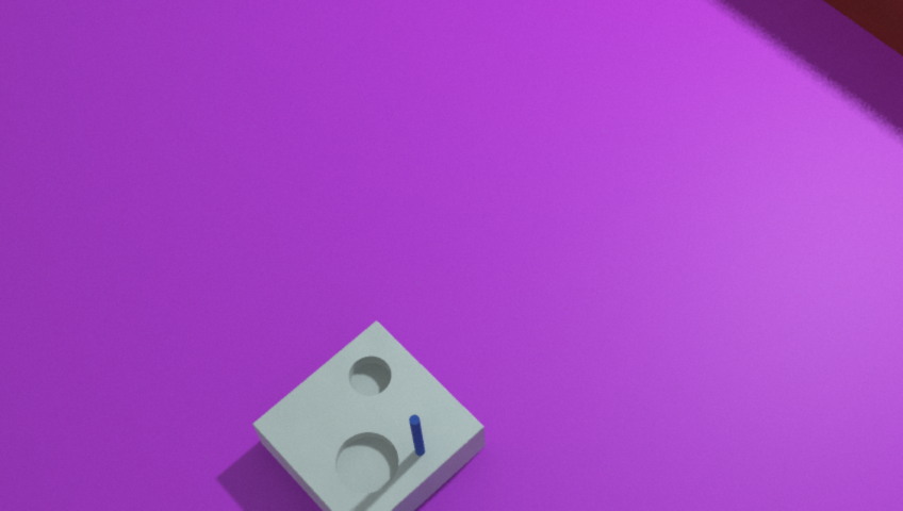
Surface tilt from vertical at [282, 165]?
about 90°
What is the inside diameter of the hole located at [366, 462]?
about 3.7 cm
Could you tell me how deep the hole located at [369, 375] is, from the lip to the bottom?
about 1.1 cm
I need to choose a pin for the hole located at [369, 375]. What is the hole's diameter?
about 2.6 cm
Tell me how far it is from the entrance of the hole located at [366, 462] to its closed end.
about 0.8 cm
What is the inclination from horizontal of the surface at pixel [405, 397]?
about 0°
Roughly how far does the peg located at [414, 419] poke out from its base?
about 5.1 cm
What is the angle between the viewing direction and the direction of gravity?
about 29°
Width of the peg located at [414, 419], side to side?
about 0.6 cm
